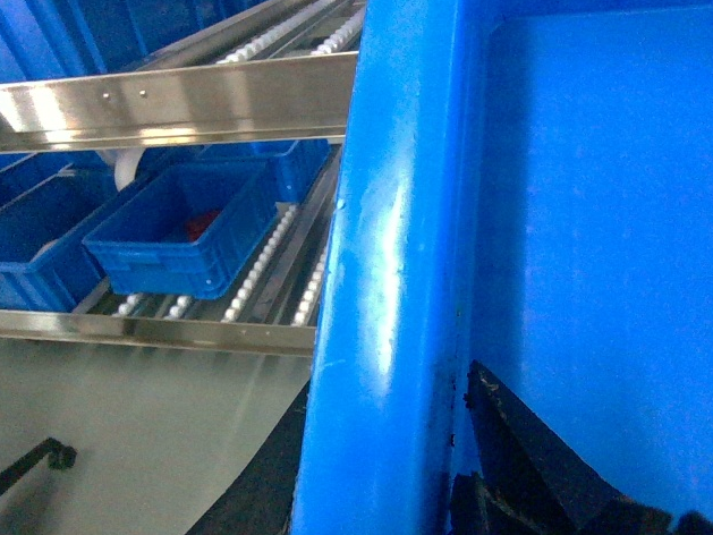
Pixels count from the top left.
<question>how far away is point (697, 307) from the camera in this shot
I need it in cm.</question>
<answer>~20.3 cm.</answer>
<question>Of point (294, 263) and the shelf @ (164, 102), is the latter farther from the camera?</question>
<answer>No.</answer>
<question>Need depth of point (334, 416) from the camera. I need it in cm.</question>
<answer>~6.5 cm.</answer>
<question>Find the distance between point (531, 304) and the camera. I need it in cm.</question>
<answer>~21.4 cm.</answer>
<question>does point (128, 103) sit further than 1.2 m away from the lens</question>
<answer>No.</answer>
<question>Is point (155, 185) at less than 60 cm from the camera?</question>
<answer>No.</answer>
